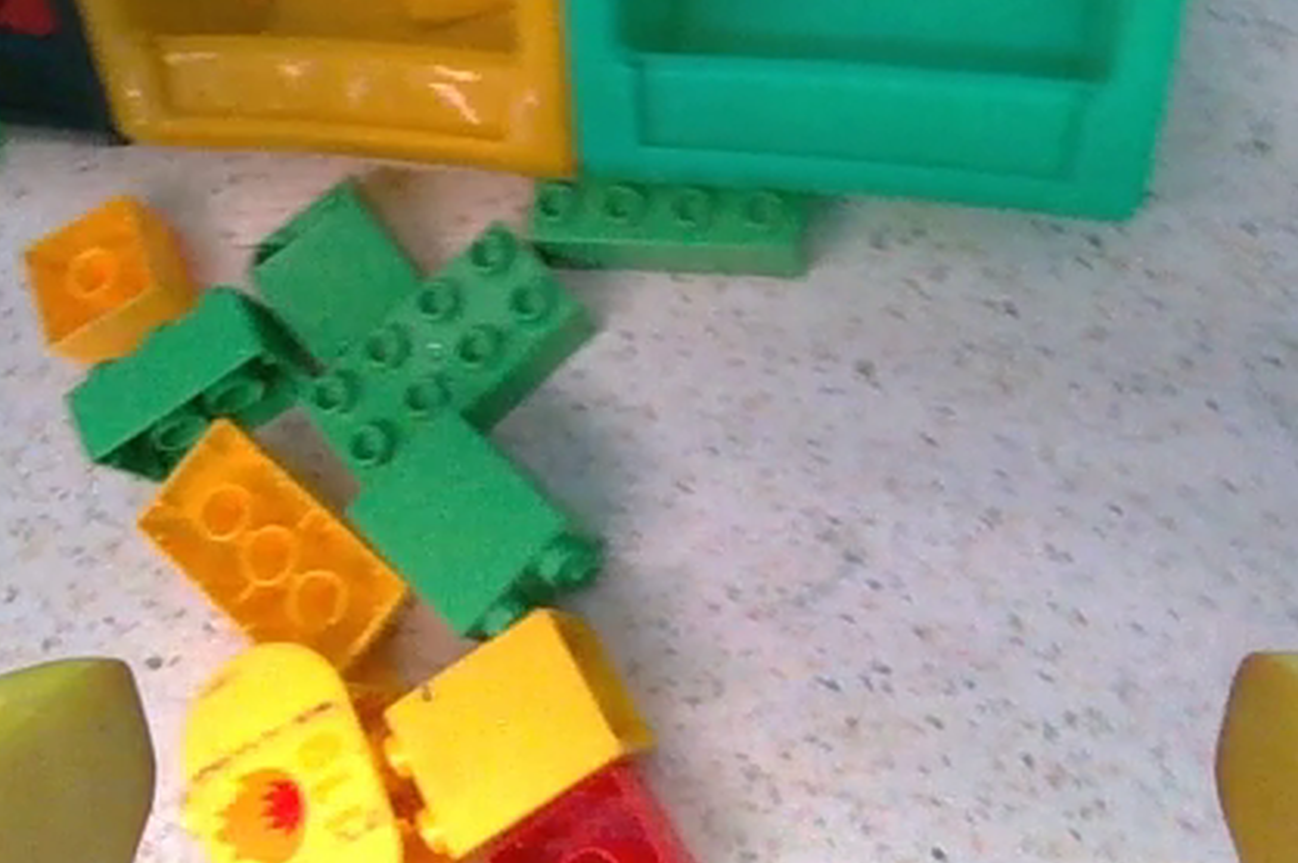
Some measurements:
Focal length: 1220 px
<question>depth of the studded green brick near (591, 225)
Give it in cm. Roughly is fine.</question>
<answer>Looks like 28 cm.</answer>
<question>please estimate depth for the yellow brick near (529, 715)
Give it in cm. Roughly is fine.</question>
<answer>Its depth is about 23 cm.</answer>
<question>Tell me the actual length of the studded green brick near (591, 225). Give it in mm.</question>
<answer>Best guess, 63 mm.</answer>
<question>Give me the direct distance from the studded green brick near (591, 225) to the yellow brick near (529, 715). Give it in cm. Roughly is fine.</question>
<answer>I'd say 11 cm.</answer>
